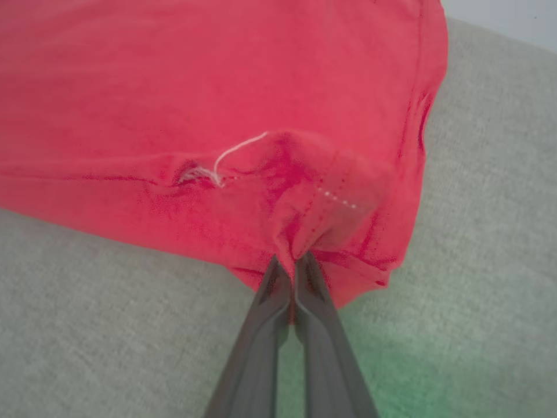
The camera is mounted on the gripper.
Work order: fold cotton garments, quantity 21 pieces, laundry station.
Compare the depth of the spot at (502, 104) and the point located at (494, 231); which is closer to the camera?
The point located at (494, 231)

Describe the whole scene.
A bright pinkish-red piece of fabric lies on a speckled grey surface, with loose white threads on it. Dark gripper fingers reach in from the bottom edge and hold a bunched-up fold of the fabric. There is a faint green tint on the surface at the lower right.

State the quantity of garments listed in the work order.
The work order lists 21 pieces.

How far from the point located at (494, 231) is the spot at (463, 259)?
2.3 centimetres

distance from camera to the spot at (224, 348)?
11.4 centimetres

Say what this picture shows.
A gripper is pinching a fold of pinkish-red cloth that is spread on a grey surface.

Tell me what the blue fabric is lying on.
The fabric is pinkish-red, not blue; it's on a speckled grey surface.

